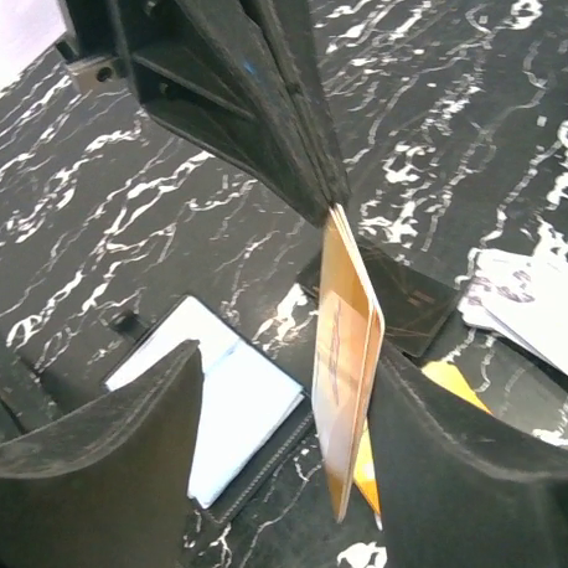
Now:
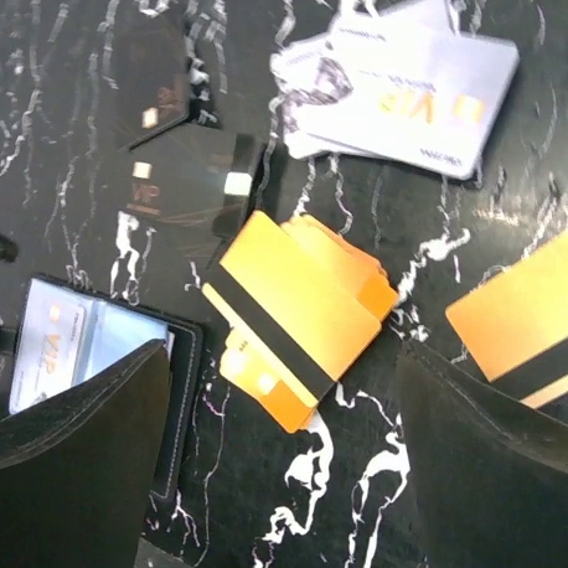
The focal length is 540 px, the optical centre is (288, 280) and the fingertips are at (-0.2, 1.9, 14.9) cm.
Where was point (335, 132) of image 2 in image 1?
[510, 320]
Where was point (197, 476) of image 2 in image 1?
[255, 520]
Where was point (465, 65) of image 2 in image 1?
out of view
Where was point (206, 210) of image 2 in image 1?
[396, 327]
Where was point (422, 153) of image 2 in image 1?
out of view
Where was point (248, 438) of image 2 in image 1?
[321, 509]
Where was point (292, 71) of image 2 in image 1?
[489, 265]
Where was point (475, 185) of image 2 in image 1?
out of view
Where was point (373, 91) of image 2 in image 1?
[551, 309]
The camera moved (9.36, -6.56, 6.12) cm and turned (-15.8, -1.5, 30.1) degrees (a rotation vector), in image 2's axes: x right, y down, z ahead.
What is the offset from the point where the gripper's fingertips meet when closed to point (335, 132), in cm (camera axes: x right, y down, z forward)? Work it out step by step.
In image 1: (510, 320)
Lens distortion: small
Without the rotation = (510, 320) rotated by (15.8, 1.5, -30.1) degrees = (487, 47)
Shift in x = 487 - 335 = 152 px
Pixels from centre = 487 - 288 = 199 px
Depth = (focal length * move right - pixels from centre * move ahead) / shift = (540 * 9.36 - 199 * 6.12) / 152 = (5054.4 - 1217.88) / 152 = 3836.52 / 152 = 25.2 cm
Right of the camera = (x - centre x) * depth / focal length = (335 - 288) * 25.2 / 540 = 2.2 cm
Down from the camera = (y - centre y) * depth / focal length = (132 - 280) * 25.2 / 540 = -6.9 cm
Offset = (right, down, depth) - fingertips = (2.2, -6.9, 25.2) - (-0.2, 1.9, 14.9) = (2.4, -8.8, 10.3) cm
Is that point where the fingertips would close? no
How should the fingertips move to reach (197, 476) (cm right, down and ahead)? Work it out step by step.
In image 1: (255, 520)
Lens distortion: small
Without the rotation = (255, 520) rotated by (15.8, 1.5, -30.1) degrees = (349, 346)
Shift in x = 349 - 197 = 152 px
Pixels from centre = 349 - 288 = 61 px
Depth = (focal length * move right - pixels from centre * move ahead) / shift = (540 * 9.36 - 61 * 6.12) / 152 = (5054.4 - 373.32) / 152 = 4681.08 / 152 = 30.8 cm
Right of the camera = (x - centre x) * depth / focal length = (197 - 288) * 30.8 / 540 = -5.2 cm
Down from the camera = (y - centre y) * depth / focal length = (476 - 280) * 30.8 / 540 = 11.2 cm
Offset = (right, down, depth) - fingertips = (-5.2, 11.2, 30.8) - (-0.2, 1.9, 14.9) = (-5.0, 9.3, 15.9) cm
Is that point where the fingertips would close? no
